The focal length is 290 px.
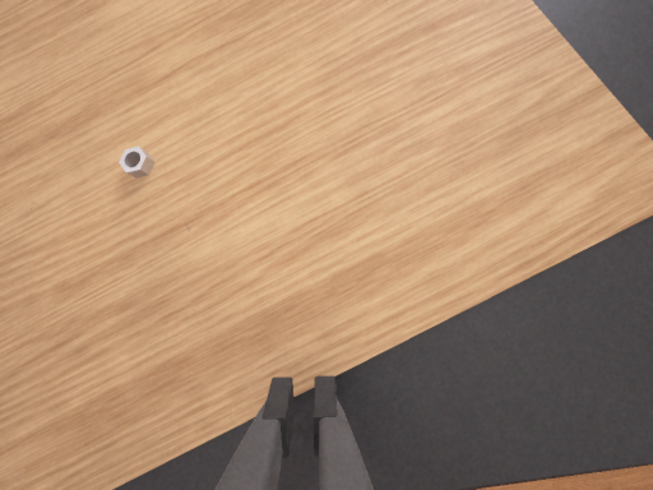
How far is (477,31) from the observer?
5.63 inches

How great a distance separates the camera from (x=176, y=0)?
0.168 metres

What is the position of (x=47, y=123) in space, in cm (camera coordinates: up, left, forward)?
(6.9, 15.7, 16.3)

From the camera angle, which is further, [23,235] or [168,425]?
[23,235]

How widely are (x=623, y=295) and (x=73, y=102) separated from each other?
11.22 inches

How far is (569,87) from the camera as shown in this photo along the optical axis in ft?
0.435

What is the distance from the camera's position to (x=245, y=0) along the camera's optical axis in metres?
0.163

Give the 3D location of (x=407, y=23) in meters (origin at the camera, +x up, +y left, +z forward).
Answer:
(0.114, -0.042, 0.148)

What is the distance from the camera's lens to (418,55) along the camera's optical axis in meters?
0.144

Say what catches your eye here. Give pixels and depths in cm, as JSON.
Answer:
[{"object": "nut", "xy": [133, 158], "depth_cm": 14.9}]

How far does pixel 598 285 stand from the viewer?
0.118m

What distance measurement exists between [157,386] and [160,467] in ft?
0.109

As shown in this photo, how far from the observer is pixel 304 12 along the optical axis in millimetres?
157

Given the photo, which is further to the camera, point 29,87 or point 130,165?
point 29,87

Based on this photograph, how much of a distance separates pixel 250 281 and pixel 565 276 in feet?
0.442

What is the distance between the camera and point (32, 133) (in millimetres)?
163

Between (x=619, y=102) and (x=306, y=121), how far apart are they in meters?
0.141
